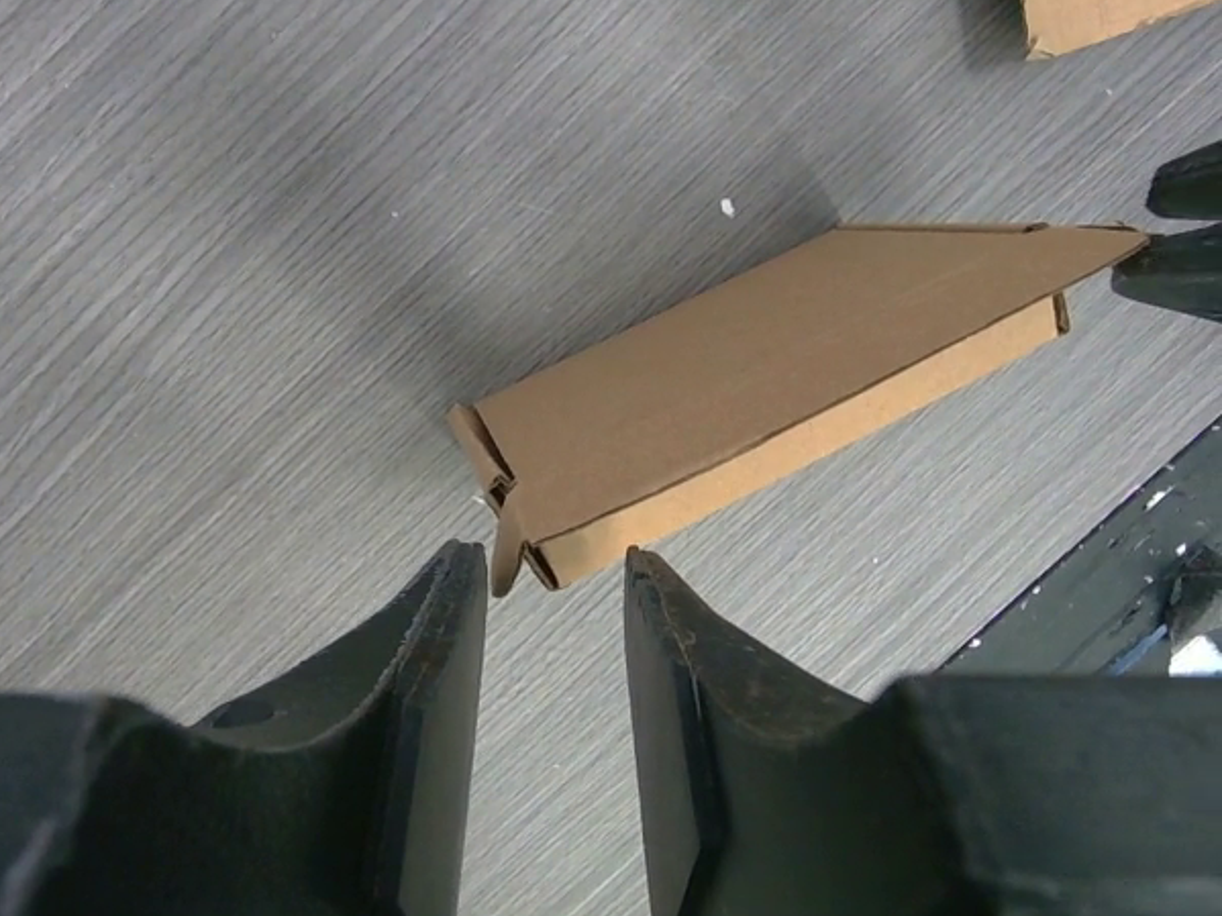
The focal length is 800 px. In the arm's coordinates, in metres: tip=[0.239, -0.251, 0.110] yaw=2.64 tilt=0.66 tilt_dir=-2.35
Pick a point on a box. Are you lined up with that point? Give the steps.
Box: at (625, 441)
Going straight down, the gripper lands at: (543, 543)
Error right in the image ≈ 0.017 m
Error up in the image ≈ 0.019 m
Image right, in the arm's axes = (cos(yaw), sin(yaw)) = (cos(2.64), sin(2.64)) = (-0.877, 0.481)
Image up, in the arm's axes = (-sin(yaw), cos(yaw)) = (-0.481, -0.877)
Move = error right · image right + error up · image up = 0.017 · (-0.877, 0.481) + 0.019 · (-0.481, -0.877) = (-0.024, -0.008) m
Goal = tip + move = (0.239, -0.251) + (-0.024, -0.008) = (0.215, -0.259) m
Distance to move = √((-0.024)² + (-0.008)²) = 0.025 m
Lined up (within 0.02 m)? 0.025 ≥ 0.02, so no
